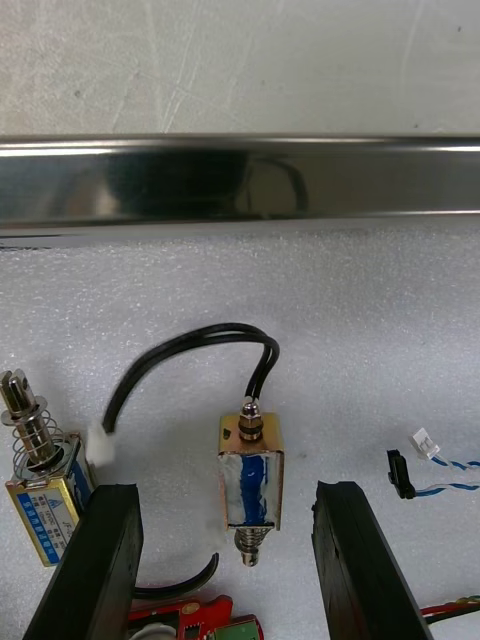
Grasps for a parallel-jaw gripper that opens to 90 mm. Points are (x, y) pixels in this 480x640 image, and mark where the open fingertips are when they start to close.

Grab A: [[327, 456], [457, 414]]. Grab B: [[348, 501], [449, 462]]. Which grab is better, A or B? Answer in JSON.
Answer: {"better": "B", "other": "slips"}

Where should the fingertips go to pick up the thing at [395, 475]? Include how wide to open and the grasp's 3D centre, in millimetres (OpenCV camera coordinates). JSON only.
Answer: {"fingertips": [[321, 511], [475, 436]], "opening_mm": 52, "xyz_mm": [52, 51, 120]}

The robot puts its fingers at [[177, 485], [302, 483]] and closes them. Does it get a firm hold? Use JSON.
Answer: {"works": true}

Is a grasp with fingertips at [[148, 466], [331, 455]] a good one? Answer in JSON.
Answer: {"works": true}

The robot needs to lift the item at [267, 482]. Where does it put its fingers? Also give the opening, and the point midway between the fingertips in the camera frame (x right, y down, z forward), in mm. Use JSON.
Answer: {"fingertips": [[176, 490], [307, 477]], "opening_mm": 38, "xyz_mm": [4, 49, 111]}

